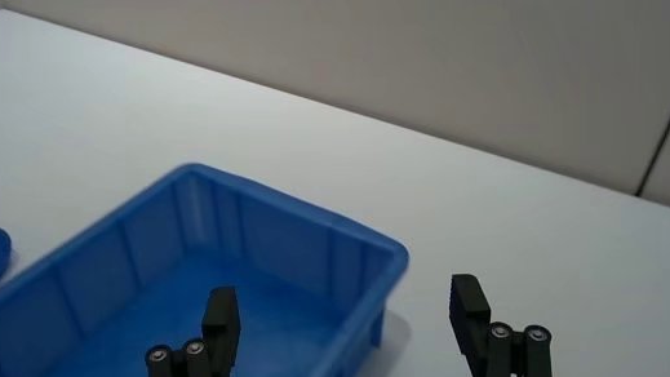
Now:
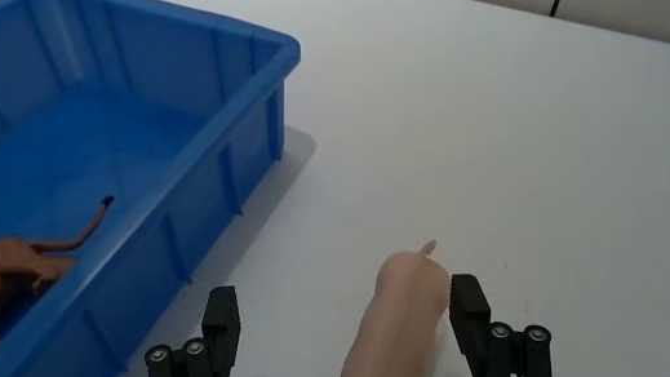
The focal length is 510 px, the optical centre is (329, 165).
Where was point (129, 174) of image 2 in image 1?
[244, 350]
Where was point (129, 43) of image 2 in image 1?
[252, 224]
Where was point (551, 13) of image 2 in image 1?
[638, 193]
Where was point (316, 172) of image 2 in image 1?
[412, 362]
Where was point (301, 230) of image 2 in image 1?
out of view
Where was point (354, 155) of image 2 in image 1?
[447, 346]
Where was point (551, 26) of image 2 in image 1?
[639, 208]
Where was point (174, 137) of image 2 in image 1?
[283, 312]
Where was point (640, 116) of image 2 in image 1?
out of view
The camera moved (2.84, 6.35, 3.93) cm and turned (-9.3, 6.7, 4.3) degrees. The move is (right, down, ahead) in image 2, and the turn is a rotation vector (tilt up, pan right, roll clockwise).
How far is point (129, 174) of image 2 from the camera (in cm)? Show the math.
Match in image 1: (244, 350)
Lens distortion: small
Without the rotation = (244, 350) rotated by (9.3, -6.7, -4.3) degrees = (197, 272)
Disparity in y = 272 - 174 = 98 px
Pixels from centre = 272 - 165 = 107 px
Depth = (focal length * move down - pixels from centre * move ahead) / disparity = (510 * 6.35 - 107 * 3.93) / 98 = (3238.5 - 420.51) / 98 = 2817.99 / 98 = 28.8 cm
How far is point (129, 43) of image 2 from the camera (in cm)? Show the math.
Match in image 1: (252, 224)
Lens distortion: small
Without the rotation = (252, 224) rotated by (9.3, -6.7, -4.3) degrees = (192, 149)
Disparity in y = 149 - 43 = 106 px
Pixels from centre = 149 - 165 = -16 px
Depth = (focal length * move down - pixels from centre * move ahead) / disparity = (510 * 6.35 - (-16) * 3.93) / 106 = (3238.5 - (-62.88)) / 106 = 3301.38 / 106 = 31.1 cm
